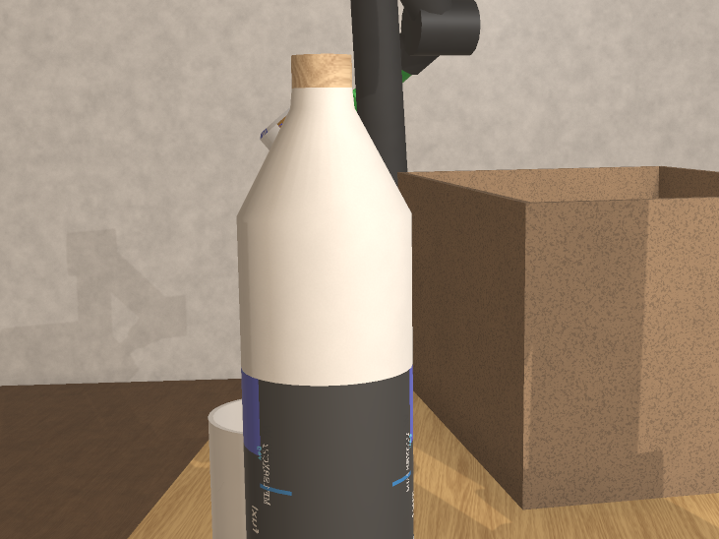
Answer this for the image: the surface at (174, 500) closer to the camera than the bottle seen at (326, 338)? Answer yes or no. no
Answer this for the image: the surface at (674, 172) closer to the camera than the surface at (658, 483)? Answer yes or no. no
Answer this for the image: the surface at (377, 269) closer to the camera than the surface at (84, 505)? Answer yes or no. yes
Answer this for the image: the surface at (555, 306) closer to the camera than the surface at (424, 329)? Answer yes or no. yes
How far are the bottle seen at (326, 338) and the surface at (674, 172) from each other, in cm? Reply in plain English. Approximately 73.1 cm.
